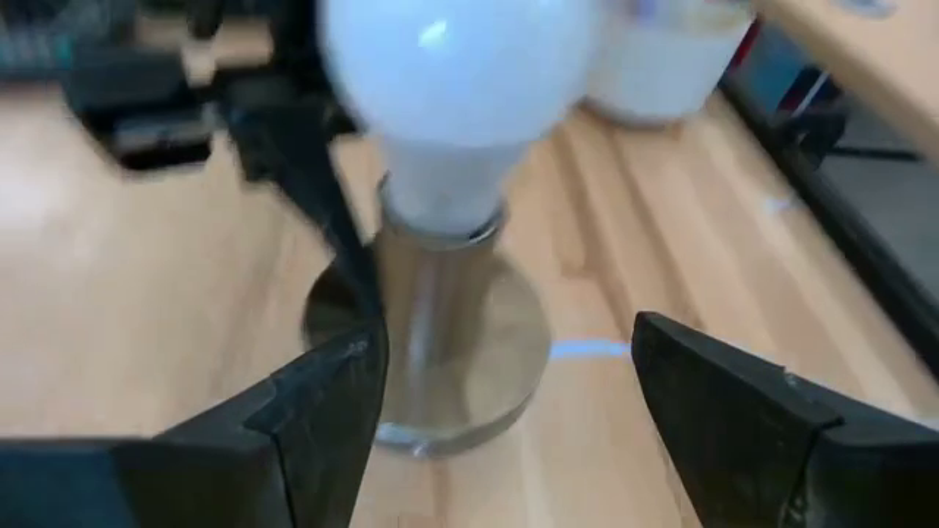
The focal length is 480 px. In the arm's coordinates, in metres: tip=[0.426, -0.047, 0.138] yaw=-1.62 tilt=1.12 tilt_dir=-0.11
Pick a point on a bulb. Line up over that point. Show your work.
Bulb: pixel (458, 72)
Spot straight below the gripper: (451, 523)
Gap right in the picture ≈ -0.018 m
Gap up in the picture ≈ 0.038 m
Picture right, in the arm's axes = (cos(yaw), sin(yaw)) = (cos(-1.62), sin(-1.62)) = (-0.049, -0.999)
Picture up, in the arm's axes = (-sin(yaw), cos(yaw)) = (0.999, -0.049)
Move = gap right * picture right + gap up * picture up = -0.018 * (-0.049, -0.999) + 0.038 * (0.999, -0.049) = (0.039, 0.016) m
Goal = tip + move = (0.426, -0.047) + (0.039, 0.016) = (0.465, -0.031) m
Distance to move = sqrt(0.039^2 + 0.016^2) = 0.042 m
Already lined up (within 0.02 m)? 0.042 >= 0.02, so no
